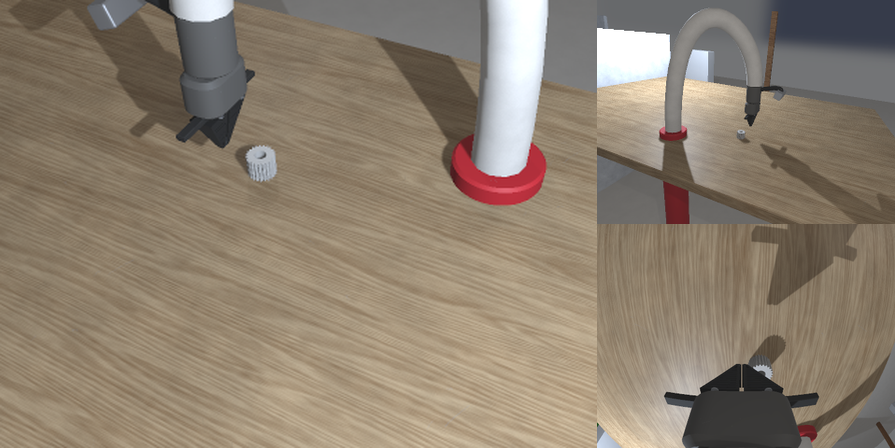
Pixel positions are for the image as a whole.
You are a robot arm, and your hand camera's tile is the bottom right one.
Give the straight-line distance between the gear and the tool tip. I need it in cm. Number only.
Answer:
3
